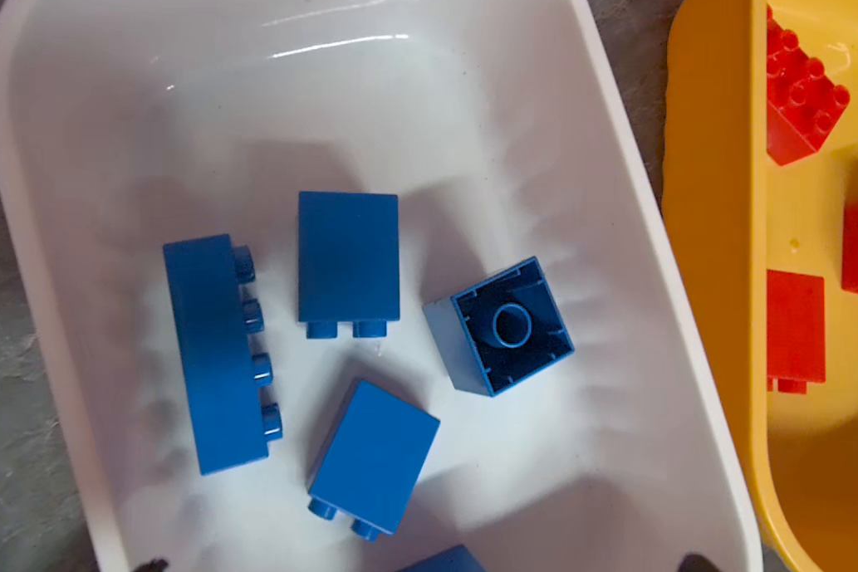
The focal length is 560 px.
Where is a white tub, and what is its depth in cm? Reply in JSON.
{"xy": [235, 35], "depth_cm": 19.2}
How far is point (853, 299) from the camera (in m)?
0.261
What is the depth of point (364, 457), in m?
0.186
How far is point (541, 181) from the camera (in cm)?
20.8
